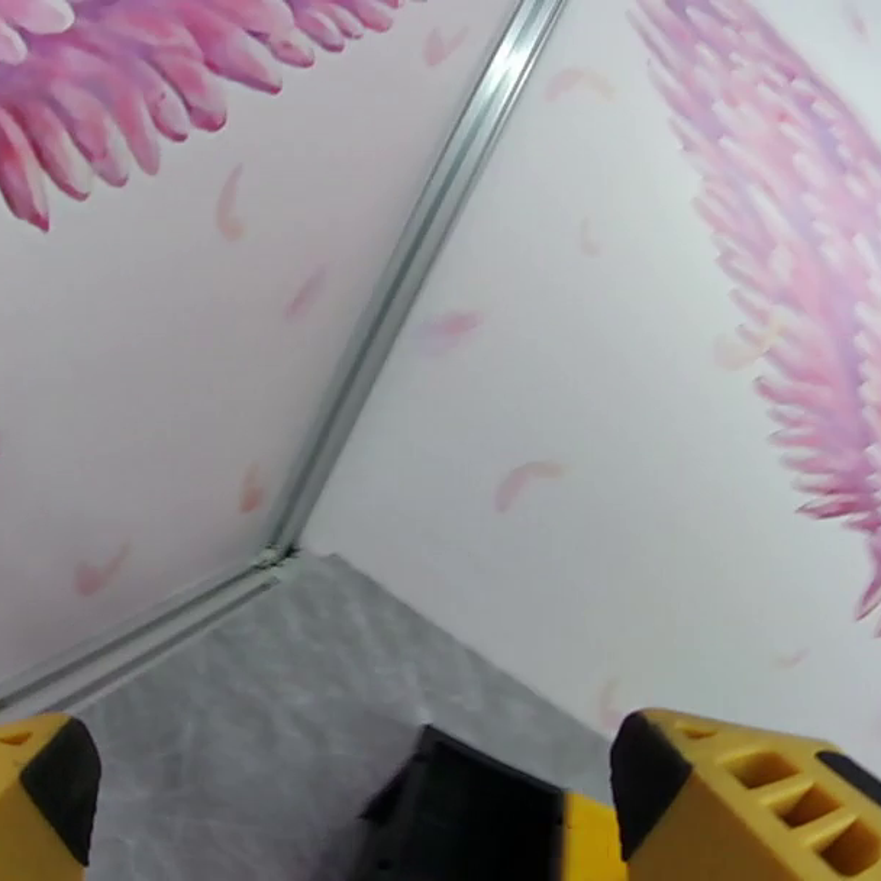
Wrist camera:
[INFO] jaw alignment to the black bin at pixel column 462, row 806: 7 centimetres to the right / 31 centimetres down.
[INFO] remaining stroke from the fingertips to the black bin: 16 centimetres.
